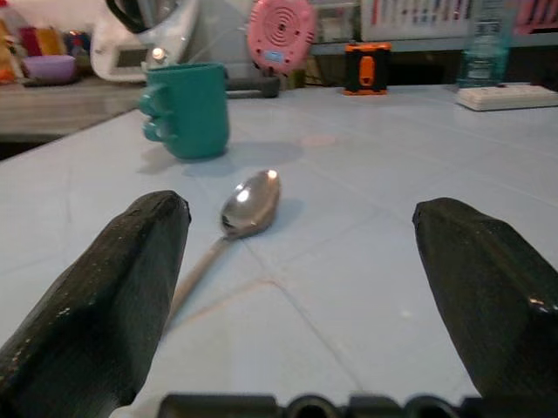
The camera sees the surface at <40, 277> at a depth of 221mm.
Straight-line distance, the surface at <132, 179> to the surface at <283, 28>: 492mm.
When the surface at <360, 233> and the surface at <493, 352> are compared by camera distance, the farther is the surface at <360, 233>.
